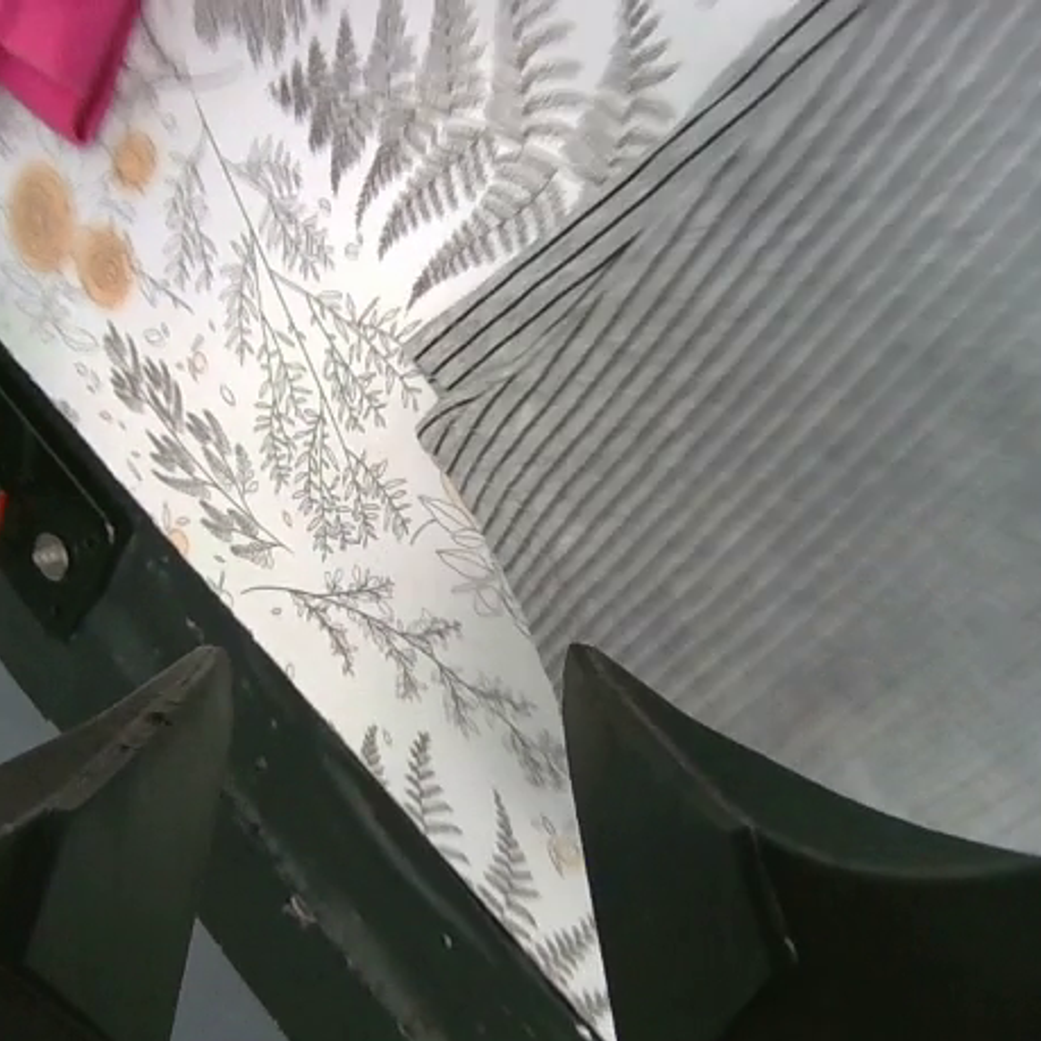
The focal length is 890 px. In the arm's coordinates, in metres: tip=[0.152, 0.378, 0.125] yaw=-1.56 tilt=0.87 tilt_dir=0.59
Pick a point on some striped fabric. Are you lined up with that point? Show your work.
Striped fabric: at (779, 432)
Where the gripper would land if it went straight down: (618, 569)
Offset right in the image ~ 0.038 m
Offset up in the image ~ 0.038 m
Image right, in the arm's axes = (cos(yaw), sin(yaw)) = (cos(-1.56), sin(-1.56)) = (0.011, -1.000)
Image up, in the arm's axes = (-sin(yaw), cos(yaw)) = (1.000, 0.011)
Move = offset right * image right + offset up * image up = 0.038 * (0.011, -1.000) + 0.038 * (1.000, 0.011) = (0.038, -0.038) m
Target = tip + move = (0.152, 0.378) + (0.038, -0.038) = (0.190, 0.340) m
Distance to move = sqrt(0.038**2 + (-0.038)**2) = 0.054 m
Lined up (within 0.02 m)? 0.054 >= 0.02, so no
